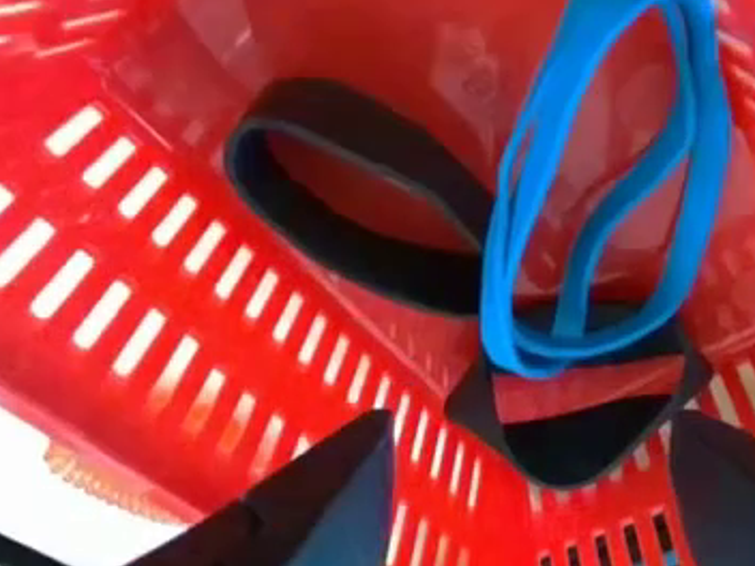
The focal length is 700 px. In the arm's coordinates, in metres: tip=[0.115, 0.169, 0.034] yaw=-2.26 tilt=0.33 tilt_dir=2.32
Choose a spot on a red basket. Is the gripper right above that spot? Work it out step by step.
Red basket: at (33, 71)
Going straight down, the gripper lands at: (540, 326)
Offset right in the picture: about -0.079 m
Offset up in the picture: about 0.047 m
Picture right, in the arm's axes = (cos(yaw), sin(yaw)) = (cos(-2.26), sin(-2.26)) = (-0.636, -0.772)
Picture up, in the arm's axes = (-sin(yaw), cos(yaw)) = (0.772, -0.636)
Move = offset right * picture right + offset up * picture up = -0.079 * (-0.636, -0.772) + 0.047 * (0.772, -0.636) = (0.087, 0.031) m
Goal = tip + move = (0.115, 0.169) + (0.087, 0.031) = (0.202, 0.200) m
Length of the move = sqrt(0.087^2 + 0.031^2) = 0.092 m
Lined up (within 0.02 m)? 0.092 >= 0.02, so no
